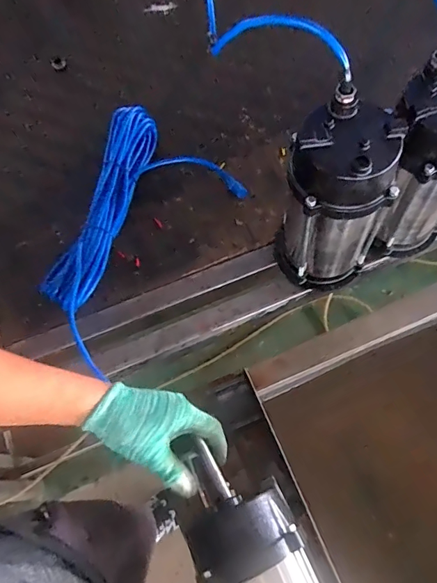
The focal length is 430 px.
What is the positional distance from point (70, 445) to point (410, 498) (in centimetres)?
84.3

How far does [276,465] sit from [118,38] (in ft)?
2.88

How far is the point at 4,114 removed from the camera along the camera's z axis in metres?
0.86

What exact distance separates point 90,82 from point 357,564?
1.04 meters

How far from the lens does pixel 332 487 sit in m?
0.80

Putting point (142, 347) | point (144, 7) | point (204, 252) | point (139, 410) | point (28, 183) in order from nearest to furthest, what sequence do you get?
point (139, 410)
point (142, 347)
point (204, 252)
point (28, 183)
point (144, 7)

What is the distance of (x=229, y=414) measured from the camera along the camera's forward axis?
580 millimetres

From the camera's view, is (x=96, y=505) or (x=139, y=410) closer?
(x=139, y=410)

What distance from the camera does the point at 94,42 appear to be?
0.91m

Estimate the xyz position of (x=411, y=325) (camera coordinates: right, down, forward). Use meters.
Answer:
(0.299, 0.052, 0.649)

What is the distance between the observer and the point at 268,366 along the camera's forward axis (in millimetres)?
617

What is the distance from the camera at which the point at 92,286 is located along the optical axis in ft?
2.09

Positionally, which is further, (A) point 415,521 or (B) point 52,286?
(A) point 415,521

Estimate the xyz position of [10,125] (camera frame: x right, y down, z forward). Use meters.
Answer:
(-0.396, -0.316, 0.853)

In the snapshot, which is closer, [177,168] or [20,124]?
[177,168]

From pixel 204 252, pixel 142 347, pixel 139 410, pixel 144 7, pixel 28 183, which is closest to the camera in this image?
pixel 139 410

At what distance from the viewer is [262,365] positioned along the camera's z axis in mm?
617

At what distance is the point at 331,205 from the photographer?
0.48 metres

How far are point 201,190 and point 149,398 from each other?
1.314ft

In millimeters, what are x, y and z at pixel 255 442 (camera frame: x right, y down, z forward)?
(51, 205, 576)

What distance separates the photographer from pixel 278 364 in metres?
0.62

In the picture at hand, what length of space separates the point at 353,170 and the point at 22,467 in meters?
1.12

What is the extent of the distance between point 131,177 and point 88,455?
34.64 inches
